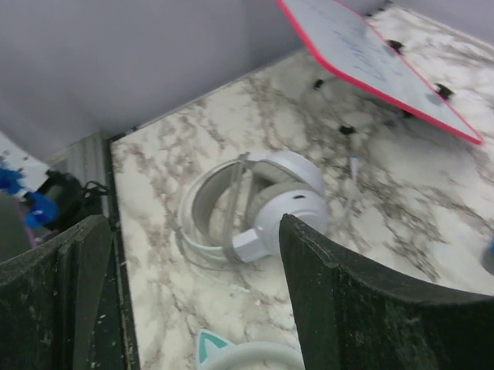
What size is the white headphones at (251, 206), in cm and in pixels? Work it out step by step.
Actual size ≈ 22.1 cm
Edges: (178, 226), (324, 187)
Apparent size = √((324 − 178)² + (226 − 187)²) = 151 px
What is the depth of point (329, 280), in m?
0.09
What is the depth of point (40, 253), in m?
0.10
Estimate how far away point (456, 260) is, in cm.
41.2
